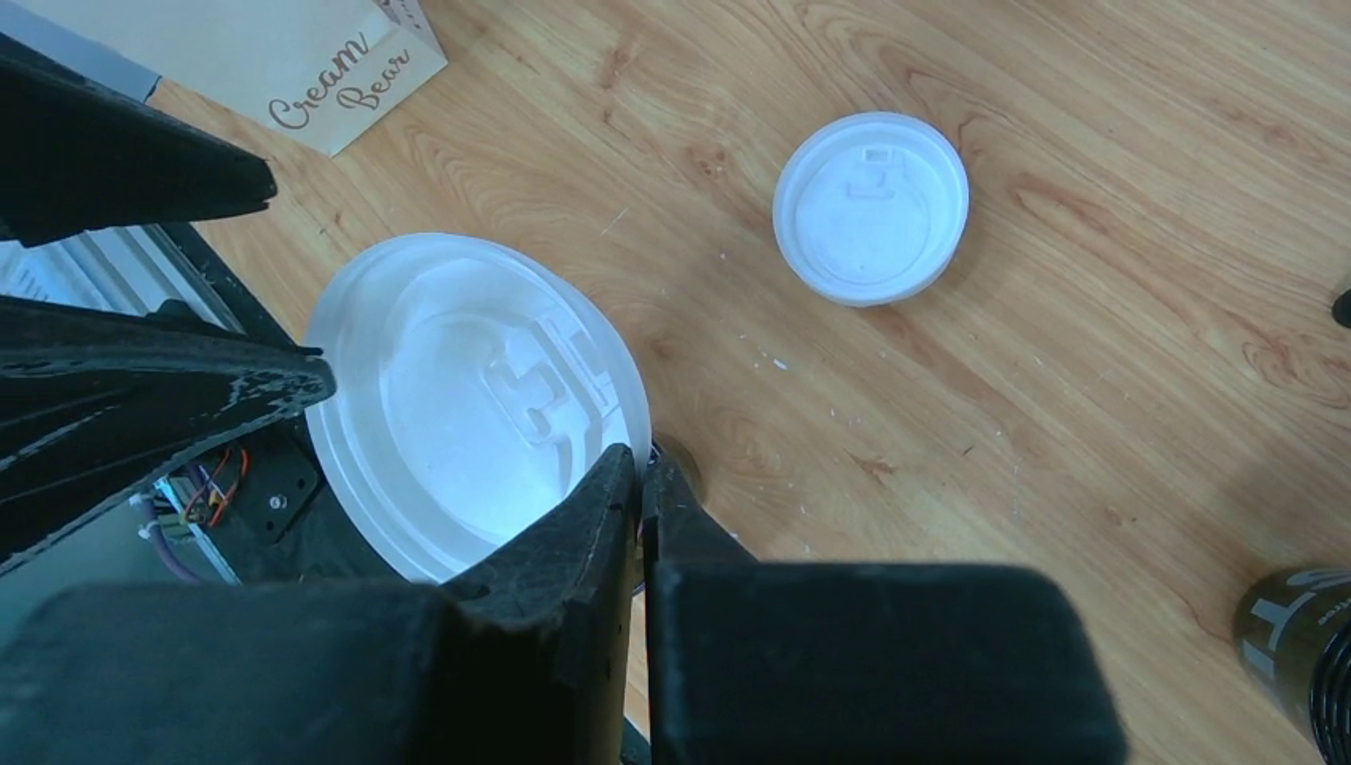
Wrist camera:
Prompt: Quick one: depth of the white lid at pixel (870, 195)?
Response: 340 mm

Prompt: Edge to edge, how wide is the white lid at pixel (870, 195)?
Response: 92 mm

